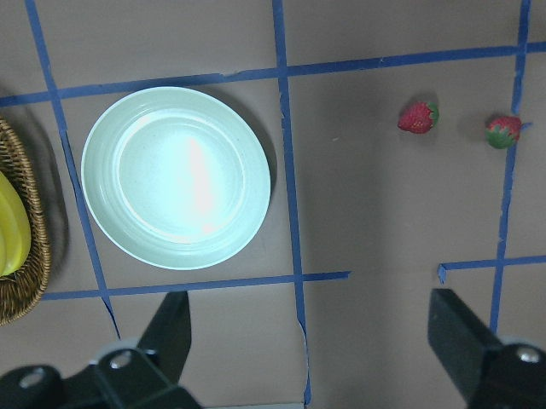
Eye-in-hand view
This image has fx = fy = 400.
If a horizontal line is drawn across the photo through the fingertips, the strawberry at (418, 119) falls above it.
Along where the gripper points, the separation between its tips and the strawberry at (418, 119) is 25.1 cm.
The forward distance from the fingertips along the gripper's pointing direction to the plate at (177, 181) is 28.0 cm.
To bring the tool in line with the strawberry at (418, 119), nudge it right.
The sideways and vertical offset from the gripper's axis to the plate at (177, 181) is 13.0 cm left and 0.5 cm up.
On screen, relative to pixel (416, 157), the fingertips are lower.
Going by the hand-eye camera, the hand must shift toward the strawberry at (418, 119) up.
